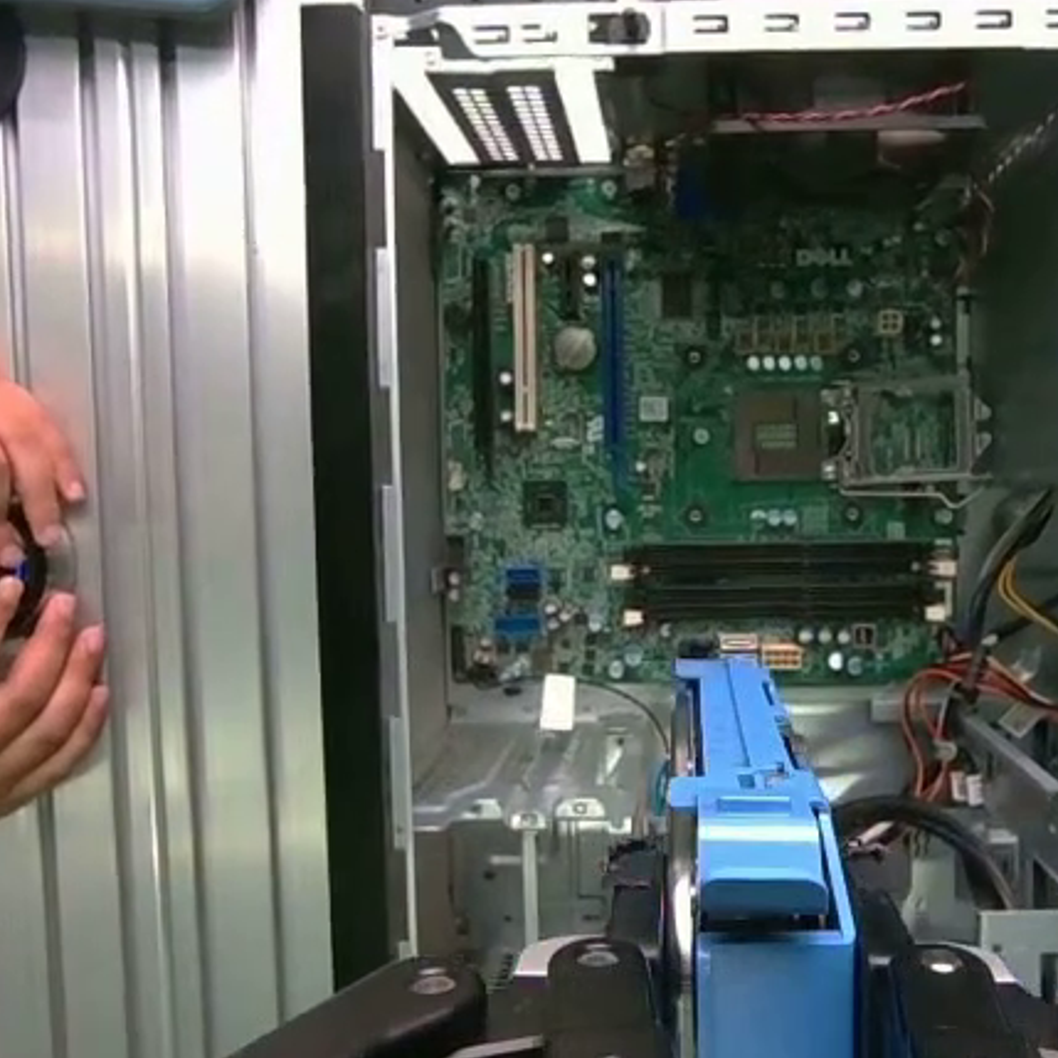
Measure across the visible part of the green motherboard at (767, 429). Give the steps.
Real size ≈ 24.5 cm
Opposite edges: (445, 429), (972, 429)
Size in the image = 972 - 445 = 527 px
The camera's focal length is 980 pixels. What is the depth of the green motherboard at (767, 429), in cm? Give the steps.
Distance from the camera = focal length × real size / size in the image = 980 × 24.5 / 527 = 45.6 cm
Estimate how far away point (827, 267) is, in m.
0.46
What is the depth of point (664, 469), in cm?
46.5
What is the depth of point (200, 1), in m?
0.44
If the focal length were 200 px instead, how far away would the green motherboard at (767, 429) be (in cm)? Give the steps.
Distance from the camera = focal length × real size / size in the image = 200 × 24.5 / 527 = 9.3 cm
